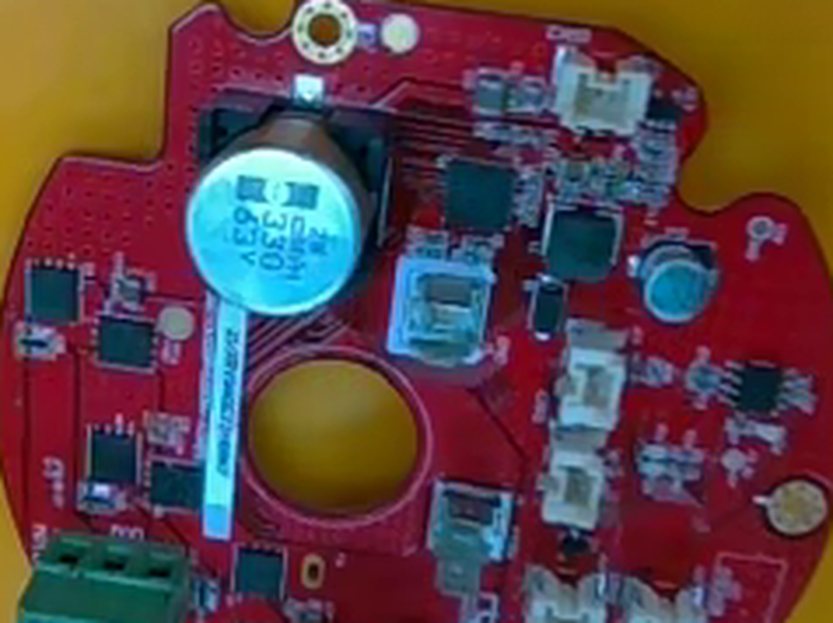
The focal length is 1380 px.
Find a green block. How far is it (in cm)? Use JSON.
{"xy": [103, 607], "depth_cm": 14.5}
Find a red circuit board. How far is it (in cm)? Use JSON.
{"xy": [698, 449], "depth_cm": 14.3}
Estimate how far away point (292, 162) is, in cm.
11.8
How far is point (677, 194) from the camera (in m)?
0.13
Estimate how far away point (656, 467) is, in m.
0.14
